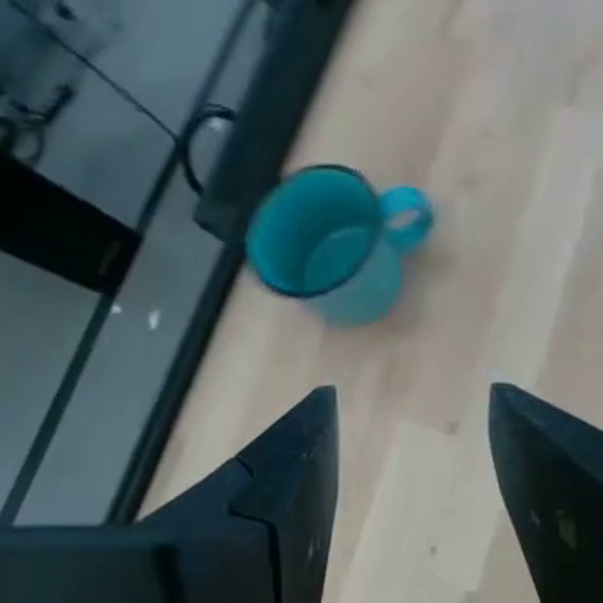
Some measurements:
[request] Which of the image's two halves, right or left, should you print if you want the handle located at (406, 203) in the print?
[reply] right
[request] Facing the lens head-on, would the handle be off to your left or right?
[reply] left
